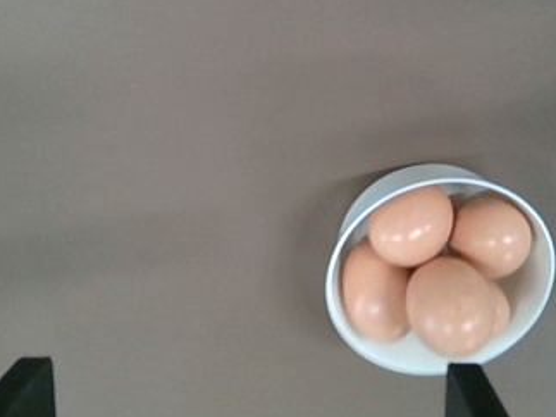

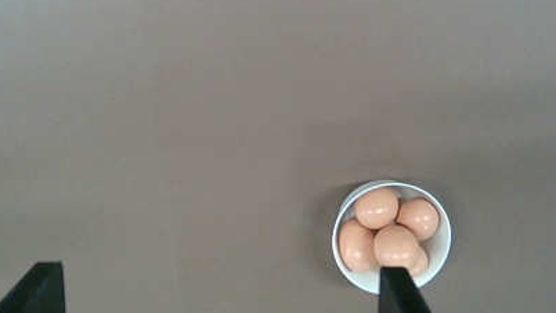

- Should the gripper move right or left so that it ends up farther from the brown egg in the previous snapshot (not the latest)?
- left
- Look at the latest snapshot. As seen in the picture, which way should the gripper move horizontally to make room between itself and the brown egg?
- left
